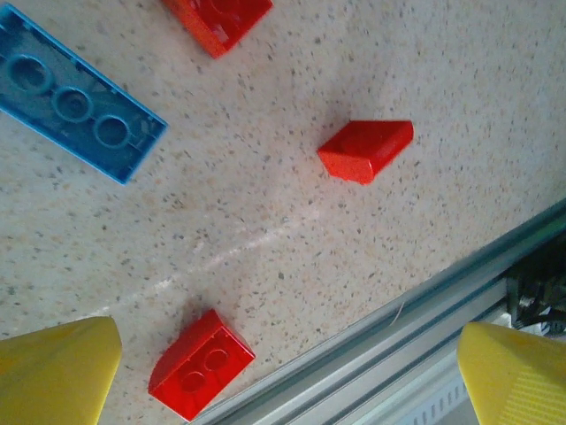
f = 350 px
Operator: Which half of the picture would contain the part of the blue plate seen at column 75, row 102, right or left, after a flip that keeps the top and bottom edges where they are?
A) left
B) right
Robot: B)
Operator: If the robot grabbed at the view's centre and missed the blue plate seen at column 75, row 102, which way should the next attempt move, left or right?
A) left
B) right
Robot: A)
